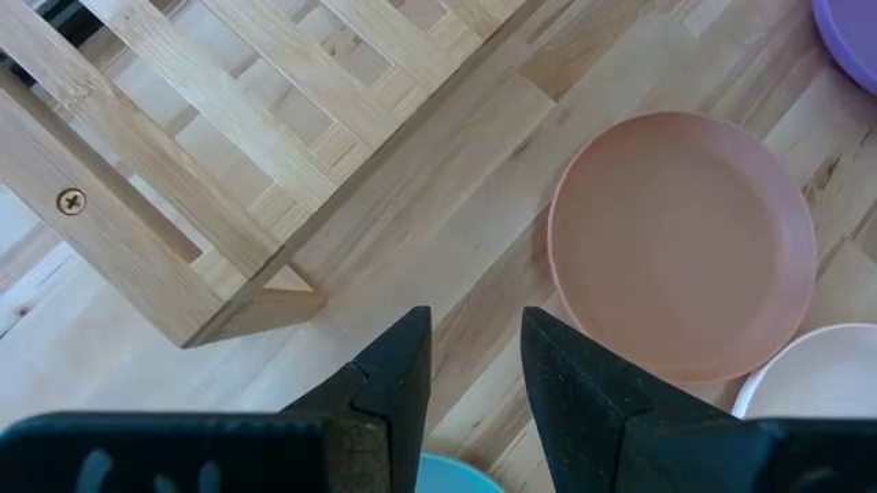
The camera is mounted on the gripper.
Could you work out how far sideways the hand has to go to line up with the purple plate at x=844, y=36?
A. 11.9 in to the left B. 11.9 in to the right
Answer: B
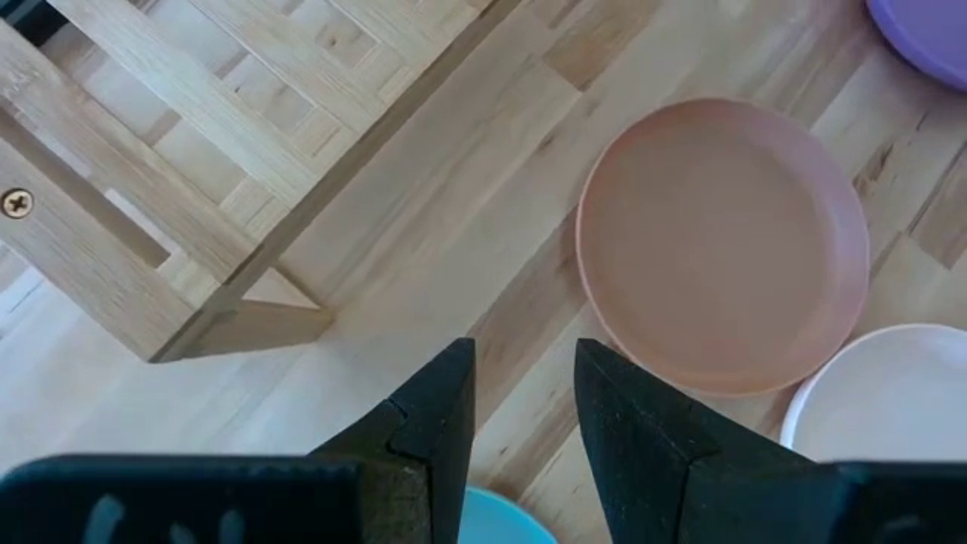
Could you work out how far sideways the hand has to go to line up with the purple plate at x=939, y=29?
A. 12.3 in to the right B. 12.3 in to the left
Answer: A
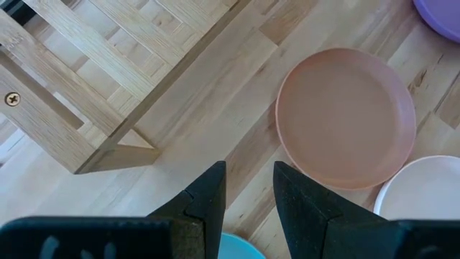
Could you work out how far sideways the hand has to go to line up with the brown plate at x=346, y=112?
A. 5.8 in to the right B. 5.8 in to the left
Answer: A
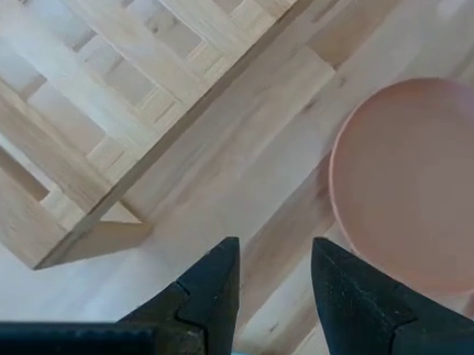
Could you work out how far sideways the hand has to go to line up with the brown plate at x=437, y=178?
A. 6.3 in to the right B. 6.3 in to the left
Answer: A
